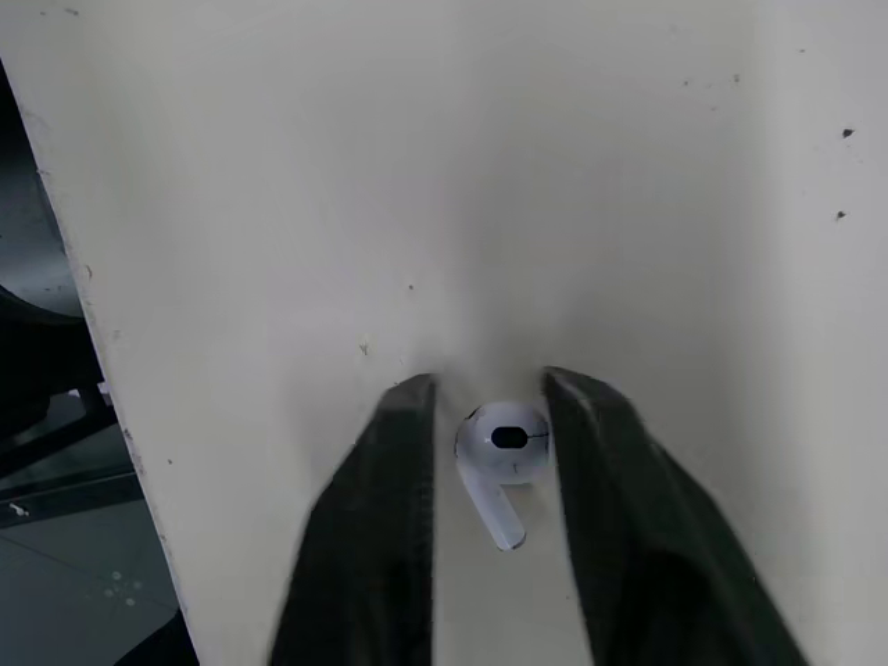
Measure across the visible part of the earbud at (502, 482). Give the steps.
Real size ≈ 3.0 cm
Endpoints: (502, 401), (502, 550)
Size in the image = 550 − 401 = 149 px
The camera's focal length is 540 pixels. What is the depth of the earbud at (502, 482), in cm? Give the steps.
Depth = focal length × real size ÷ size in the image = 540 × 3.0 ÷ 149 = 10.9 cm
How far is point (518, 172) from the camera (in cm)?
9.8
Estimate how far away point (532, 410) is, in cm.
10.6
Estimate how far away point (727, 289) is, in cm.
10.2
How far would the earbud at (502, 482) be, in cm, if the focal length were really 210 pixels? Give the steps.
Depth = focal length × real size ÷ size in the image = 210 × 3.0 ÷ 149 = 4.2 cm
